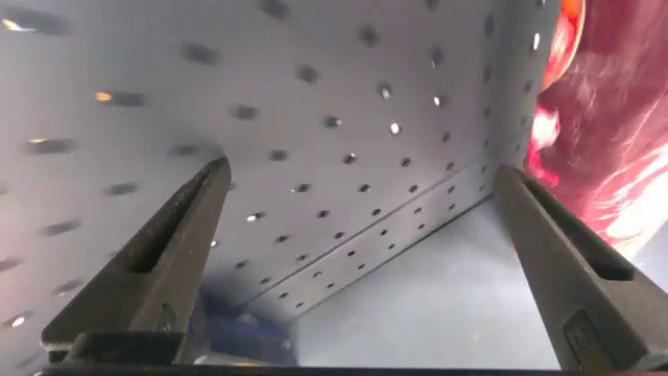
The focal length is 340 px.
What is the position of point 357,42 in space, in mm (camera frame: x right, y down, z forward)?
(8, -55, 129)

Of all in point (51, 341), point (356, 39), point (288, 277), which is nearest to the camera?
point (51, 341)

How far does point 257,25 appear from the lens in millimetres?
111

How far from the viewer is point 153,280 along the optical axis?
0.251ft

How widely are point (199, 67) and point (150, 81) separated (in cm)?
1.5

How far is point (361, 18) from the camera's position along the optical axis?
0.405 ft

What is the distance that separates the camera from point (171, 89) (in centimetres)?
11.2

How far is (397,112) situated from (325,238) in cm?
8.6

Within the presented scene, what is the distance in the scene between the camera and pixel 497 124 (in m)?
0.21

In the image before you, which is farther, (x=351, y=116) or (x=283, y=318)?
(x=283, y=318)

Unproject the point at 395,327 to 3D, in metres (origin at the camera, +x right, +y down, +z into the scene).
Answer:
(0.039, 0.091, 0.231)

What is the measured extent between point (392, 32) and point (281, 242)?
0.387ft

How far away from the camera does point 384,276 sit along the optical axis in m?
0.25

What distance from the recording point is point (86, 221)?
0.421 ft

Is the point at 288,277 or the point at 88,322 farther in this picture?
the point at 288,277

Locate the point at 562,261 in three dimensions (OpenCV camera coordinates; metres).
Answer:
(0.057, 0.018, 0.087)

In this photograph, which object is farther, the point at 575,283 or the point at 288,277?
the point at 288,277

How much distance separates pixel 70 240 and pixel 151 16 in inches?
3.55

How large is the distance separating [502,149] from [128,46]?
211 millimetres

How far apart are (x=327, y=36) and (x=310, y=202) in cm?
8.3

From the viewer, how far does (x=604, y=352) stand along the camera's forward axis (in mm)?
73

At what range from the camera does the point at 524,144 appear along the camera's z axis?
0.24m

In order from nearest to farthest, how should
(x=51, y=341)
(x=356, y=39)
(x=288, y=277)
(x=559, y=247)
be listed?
(x=51, y=341), (x=559, y=247), (x=356, y=39), (x=288, y=277)
